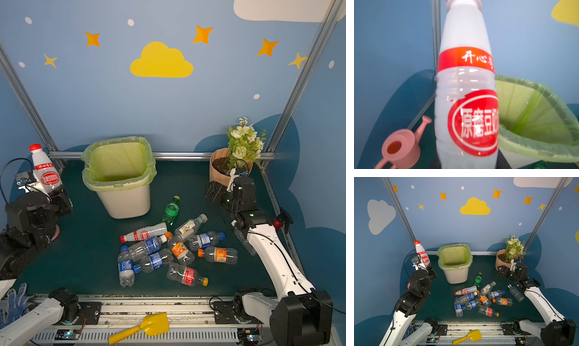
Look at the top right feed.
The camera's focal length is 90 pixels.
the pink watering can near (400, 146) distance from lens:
0.30 metres
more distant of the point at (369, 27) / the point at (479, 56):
the point at (369, 27)
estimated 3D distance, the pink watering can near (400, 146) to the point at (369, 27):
0.34 metres
